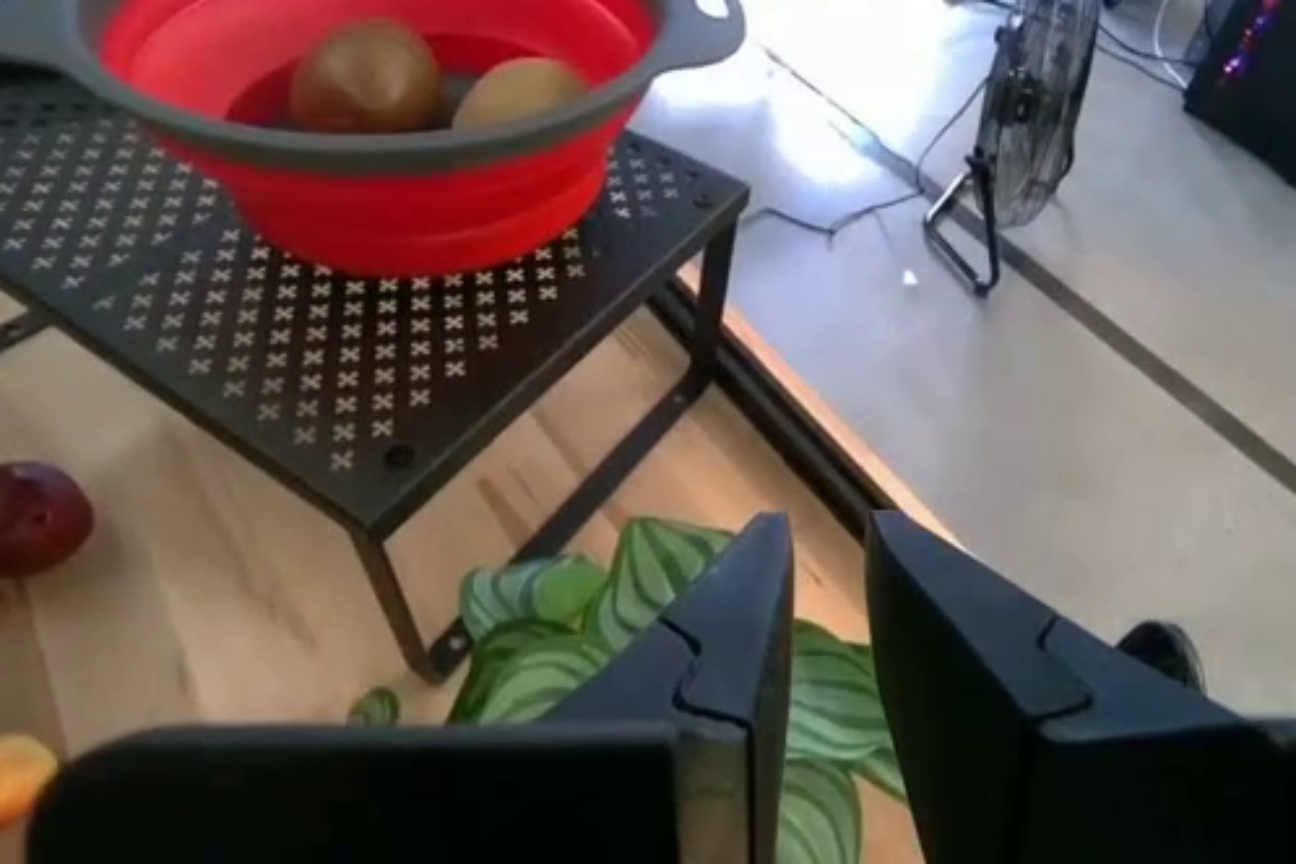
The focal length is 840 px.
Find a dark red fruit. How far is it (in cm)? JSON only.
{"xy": [19, 511], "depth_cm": 33.5}
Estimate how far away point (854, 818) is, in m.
0.226
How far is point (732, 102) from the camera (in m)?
2.282
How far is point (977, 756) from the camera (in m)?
0.068
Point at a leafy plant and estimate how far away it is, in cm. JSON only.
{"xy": [555, 612], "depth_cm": 26.4}
